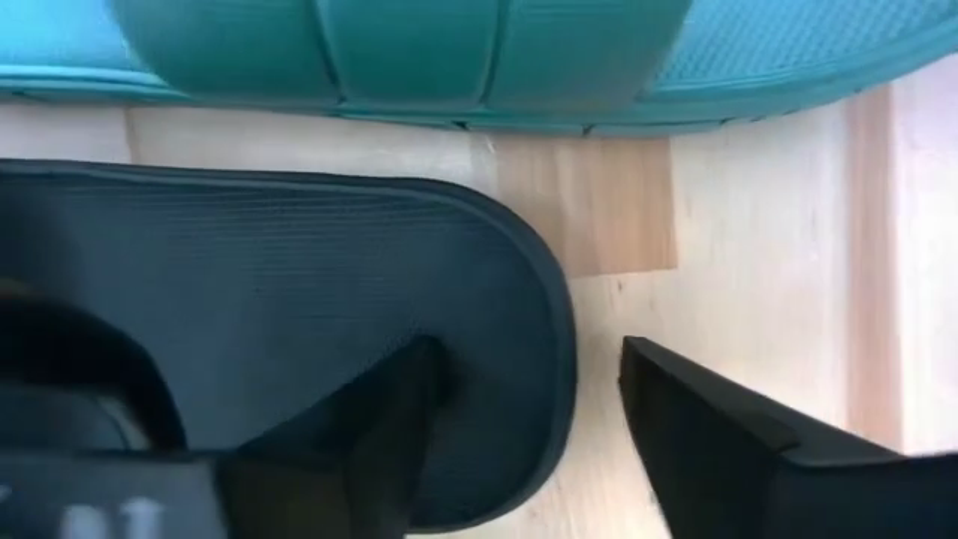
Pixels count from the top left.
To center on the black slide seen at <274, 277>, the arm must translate left.
